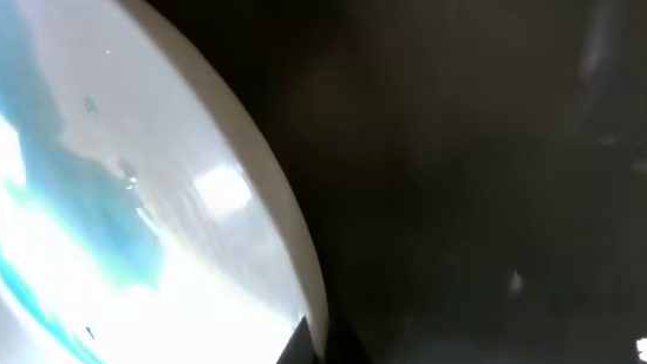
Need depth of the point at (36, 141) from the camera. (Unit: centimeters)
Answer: 11.8 centimeters
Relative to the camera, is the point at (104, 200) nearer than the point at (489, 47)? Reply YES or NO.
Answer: NO
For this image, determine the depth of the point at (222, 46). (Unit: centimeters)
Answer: 8.8 centimeters
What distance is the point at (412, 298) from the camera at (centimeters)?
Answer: 9.3 centimeters
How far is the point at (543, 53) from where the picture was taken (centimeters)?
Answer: 6.5 centimeters
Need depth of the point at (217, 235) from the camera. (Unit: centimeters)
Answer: 10.1 centimeters
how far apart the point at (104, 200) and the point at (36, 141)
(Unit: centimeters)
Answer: 3.0 centimeters
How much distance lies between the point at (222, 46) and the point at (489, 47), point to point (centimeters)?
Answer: 5.6 centimeters
